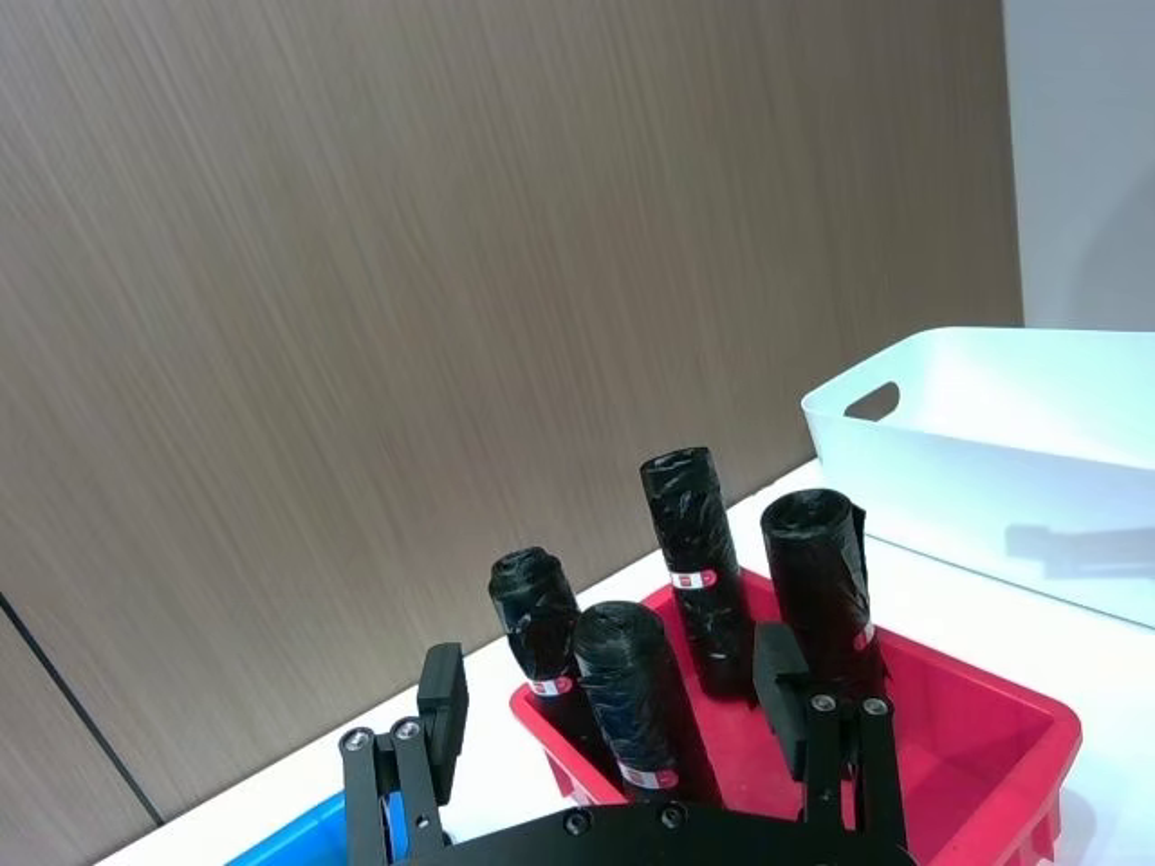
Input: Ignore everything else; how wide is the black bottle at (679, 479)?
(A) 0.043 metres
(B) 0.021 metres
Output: (A) 0.043 metres
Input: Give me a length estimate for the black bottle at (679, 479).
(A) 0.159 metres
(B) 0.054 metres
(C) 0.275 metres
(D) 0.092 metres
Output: (A) 0.159 metres
